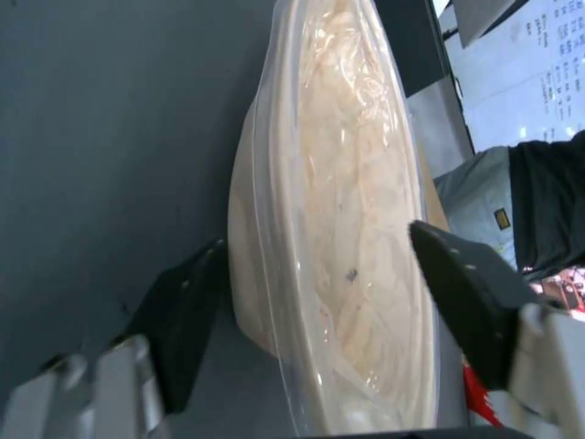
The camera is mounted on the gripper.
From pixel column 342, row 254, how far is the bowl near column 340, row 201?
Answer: Roughly 2.5 cm.
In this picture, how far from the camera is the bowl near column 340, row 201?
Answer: Roughly 17.7 cm.
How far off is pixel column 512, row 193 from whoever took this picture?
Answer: Roughly 93.6 cm.
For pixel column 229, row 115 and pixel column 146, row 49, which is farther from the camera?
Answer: Pixel column 229, row 115.
